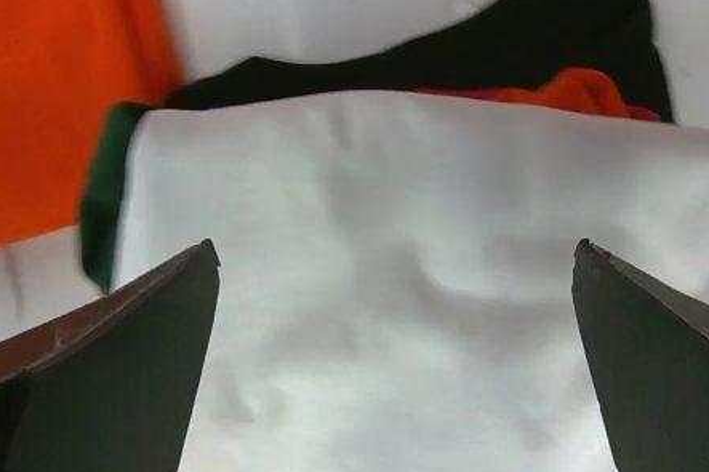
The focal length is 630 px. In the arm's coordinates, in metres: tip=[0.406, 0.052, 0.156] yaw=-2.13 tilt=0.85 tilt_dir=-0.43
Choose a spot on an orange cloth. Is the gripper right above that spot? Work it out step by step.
Orange cloth: at (29, 24)
Spot straight below the gripper: (413, 240)
Error right in the picture ~ -0.178 m
Error up in the picture ~ 0.084 m
Picture right, in the arm's axes = (cos(yaw), sin(yaw)) = (cos(-2.13), sin(-2.13)) = (-0.531, -0.848)
Picture up, in the arm's axes = (-sin(yaw), cos(yaw)) = (0.848, -0.531)
Move = error right * picture right + error up * picture up = -0.178 * (-0.531, -0.848) + 0.084 * (0.848, -0.531) = (0.166, 0.106) m
Goal = tip + move = (0.406, 0.052) + (0.166, 0.106) = (0.572, 0.158) m
Length of the move = sqrt(0.166**2 + 0.106**2) = 0.197 m
Lined up (within 0.02 m)? 0.197 >= 0.02, so no
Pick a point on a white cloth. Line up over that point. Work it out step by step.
White cloth: at (396, 405)
Spot straight below the gripper: (413, 240)
Error right in the picture ~ -0.006 m
Error up in the picture ~ -0.052 m
Picture right, in the arm's axes = (cos(yaw), sin(yaw)) = (cos(-2.13), sin(-2.13)) = (-0.531, -0.848)
Picture up, in the arm's axes = (-sin(yaw), cos(yaw)) = (0.848, -0.531)
Move = error right * picture right + error up * picture up = -0.006 * (-0.531, -0.848) + (-0.052) * (0.848, -0.531) = (-0.041, 0.033) m
Goal = tip + move = (0.406, 0.052) + (-0.041, 0.033) = (0.365, 0.085) m
Length of the move = sqrt((-0.041)**2 + 0.033**2) = 0.053 m
Lined up before moving (within 0.02 m)? 0.053 >= 0.02, so no
